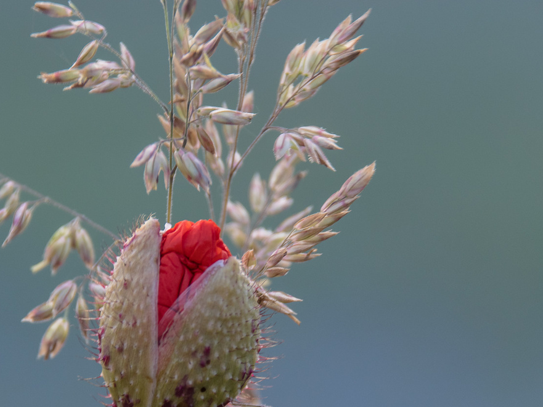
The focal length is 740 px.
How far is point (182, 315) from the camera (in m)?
0.074
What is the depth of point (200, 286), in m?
0.074
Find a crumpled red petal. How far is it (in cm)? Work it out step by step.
Pixel: (185, 261)
Edges: (159, 338), (206, 220)
Apparent size = sqrt((206 - 159)^2 + (338 - 220)^2) = 127 px
Actual size ≈ 1.3 cm
Depth = focal length * actual size / apparent size = 740 * 1.3 / 127 = 7.6 cm
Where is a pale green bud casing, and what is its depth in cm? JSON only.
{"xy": [183, 350], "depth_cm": 7.4}
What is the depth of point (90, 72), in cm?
7.7
